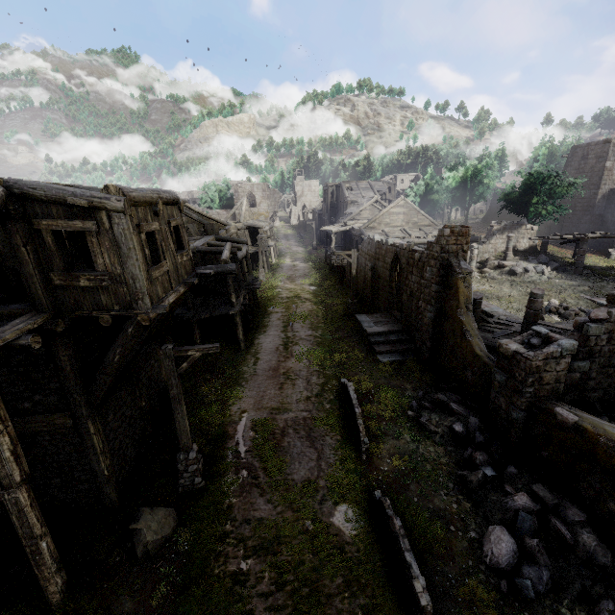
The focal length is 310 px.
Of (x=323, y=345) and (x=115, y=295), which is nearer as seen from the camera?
(x=115, y=295)

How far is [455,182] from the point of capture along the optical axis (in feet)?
130

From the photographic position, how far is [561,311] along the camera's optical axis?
19.0 m

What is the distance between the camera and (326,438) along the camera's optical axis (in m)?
11.2

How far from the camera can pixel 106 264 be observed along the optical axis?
7.40m

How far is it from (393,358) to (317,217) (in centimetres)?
5257

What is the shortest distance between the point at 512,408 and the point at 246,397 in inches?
393

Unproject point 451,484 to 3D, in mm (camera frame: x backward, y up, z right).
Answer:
(-9664, -5572, 4515)

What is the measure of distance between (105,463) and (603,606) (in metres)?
12.8

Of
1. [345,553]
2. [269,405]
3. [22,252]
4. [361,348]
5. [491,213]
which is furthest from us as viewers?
[491,213]

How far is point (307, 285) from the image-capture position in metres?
29.9

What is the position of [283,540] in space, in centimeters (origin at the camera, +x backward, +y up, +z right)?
(-817, -619, -63)

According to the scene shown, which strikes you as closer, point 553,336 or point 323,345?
point 553,336

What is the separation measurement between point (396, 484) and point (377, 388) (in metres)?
4.79

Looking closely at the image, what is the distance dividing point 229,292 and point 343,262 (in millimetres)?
17847

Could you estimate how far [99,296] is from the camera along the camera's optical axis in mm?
7633

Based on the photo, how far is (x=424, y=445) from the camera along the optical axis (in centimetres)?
1109

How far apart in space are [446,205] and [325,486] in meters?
50.2

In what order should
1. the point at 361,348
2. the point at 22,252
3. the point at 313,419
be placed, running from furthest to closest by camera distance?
1. the point at 361,348
2. the point at 313,419
3. the point at 22,252

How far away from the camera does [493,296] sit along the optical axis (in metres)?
23.0

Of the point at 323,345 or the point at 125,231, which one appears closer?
the point at 125,231

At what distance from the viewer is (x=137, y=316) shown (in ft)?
25.5

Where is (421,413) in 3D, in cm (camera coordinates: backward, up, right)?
(-1233, -426, 457)
